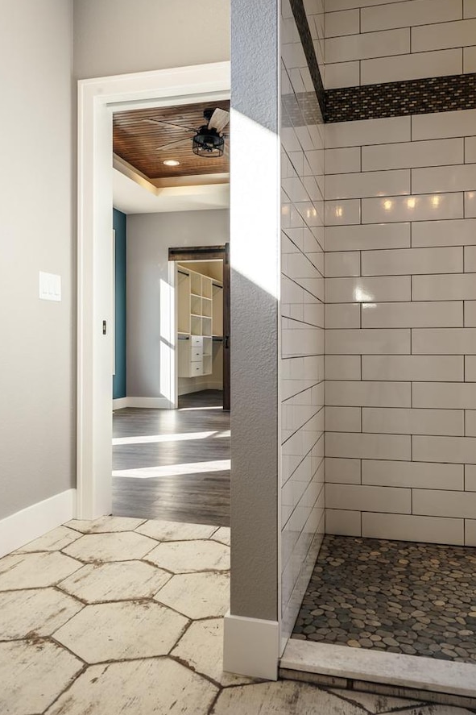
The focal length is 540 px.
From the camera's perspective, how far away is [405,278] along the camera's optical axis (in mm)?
2305

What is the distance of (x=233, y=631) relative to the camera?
1424mm

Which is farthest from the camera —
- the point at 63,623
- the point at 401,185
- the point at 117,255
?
the point at 117,255

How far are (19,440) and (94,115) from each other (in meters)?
1.55

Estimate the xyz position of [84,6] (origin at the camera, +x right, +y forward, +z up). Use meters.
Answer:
(-0.73, 2.57, 1.68)

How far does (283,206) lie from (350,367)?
110cm

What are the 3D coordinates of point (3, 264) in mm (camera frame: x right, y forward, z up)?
(-940, 2169, 372)

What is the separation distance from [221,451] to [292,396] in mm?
2760

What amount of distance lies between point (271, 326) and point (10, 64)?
5.59 feet

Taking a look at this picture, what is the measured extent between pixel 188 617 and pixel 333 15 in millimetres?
2477

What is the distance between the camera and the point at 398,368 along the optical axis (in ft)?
7.62

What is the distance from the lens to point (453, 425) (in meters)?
2.27

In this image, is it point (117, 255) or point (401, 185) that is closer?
point (401, 185)

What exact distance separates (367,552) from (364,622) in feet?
1.92

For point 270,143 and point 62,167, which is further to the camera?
point 62,167

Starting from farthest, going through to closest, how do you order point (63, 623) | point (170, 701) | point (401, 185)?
point (401, 185) > point (63, 623) > point (170, 701)

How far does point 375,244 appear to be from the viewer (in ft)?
7.66

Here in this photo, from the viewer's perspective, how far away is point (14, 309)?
2.24 metres

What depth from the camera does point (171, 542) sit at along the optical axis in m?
2.33

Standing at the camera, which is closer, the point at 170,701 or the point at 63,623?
the point at 170,701

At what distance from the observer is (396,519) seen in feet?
7.66

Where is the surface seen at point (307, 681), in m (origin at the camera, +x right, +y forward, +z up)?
(0.17, 1.37, -0.81)

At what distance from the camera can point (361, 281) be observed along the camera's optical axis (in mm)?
2357
